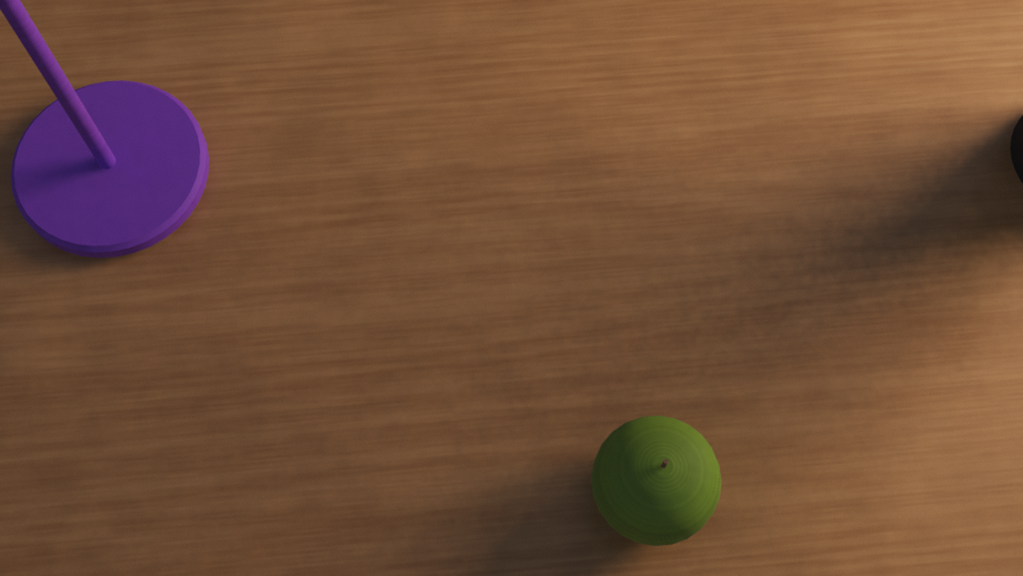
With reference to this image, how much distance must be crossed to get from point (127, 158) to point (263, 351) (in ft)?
0.494

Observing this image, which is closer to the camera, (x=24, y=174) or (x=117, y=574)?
(x=117, y=574)

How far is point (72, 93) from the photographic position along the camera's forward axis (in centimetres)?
67.8

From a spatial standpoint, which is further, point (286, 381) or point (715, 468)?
point (286, 381)

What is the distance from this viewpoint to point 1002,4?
823 millimetres

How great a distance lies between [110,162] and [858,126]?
0.468m

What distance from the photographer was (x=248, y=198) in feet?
2.500

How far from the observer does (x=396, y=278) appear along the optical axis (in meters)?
0.743

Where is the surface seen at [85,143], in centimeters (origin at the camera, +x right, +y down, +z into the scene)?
(-26.3, -8.9, 75.9)

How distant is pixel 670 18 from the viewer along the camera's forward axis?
815 millimetres

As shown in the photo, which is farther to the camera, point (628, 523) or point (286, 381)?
point (286, 381)

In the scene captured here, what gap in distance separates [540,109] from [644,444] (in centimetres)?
24.9

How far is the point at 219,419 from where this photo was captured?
709mm

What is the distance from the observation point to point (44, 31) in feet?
2.644

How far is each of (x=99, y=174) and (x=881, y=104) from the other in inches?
19.47

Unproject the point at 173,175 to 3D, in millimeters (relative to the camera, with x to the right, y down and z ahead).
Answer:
(-207, -69, 752)

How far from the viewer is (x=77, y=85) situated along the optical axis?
2.595ft

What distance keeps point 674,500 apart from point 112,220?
1.223 feet

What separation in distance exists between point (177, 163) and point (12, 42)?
6.06 inches

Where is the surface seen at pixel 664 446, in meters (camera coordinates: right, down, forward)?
(0.080, 0.082, 0.641)

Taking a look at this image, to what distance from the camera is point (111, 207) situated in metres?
0.743
